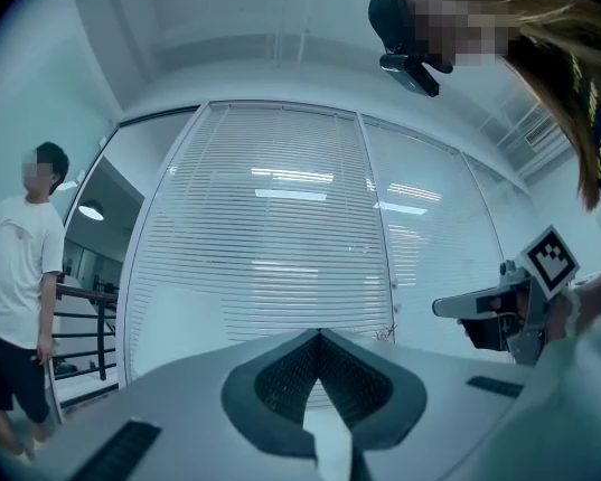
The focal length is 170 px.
The spot at pixel <388, 150> sits 946 millimeters from the camera.
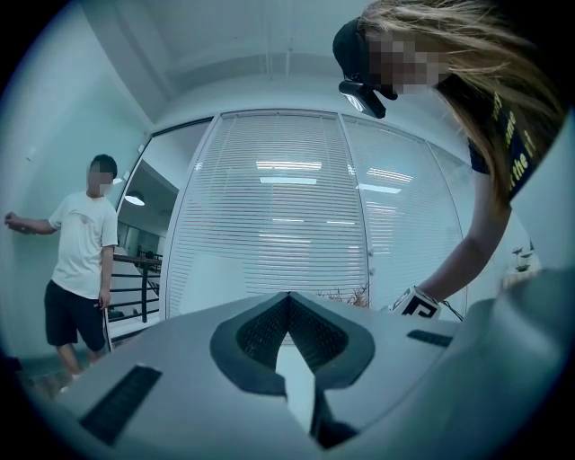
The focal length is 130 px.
The spot at pixel <327, 225> sits 691 millimeters from the camera.
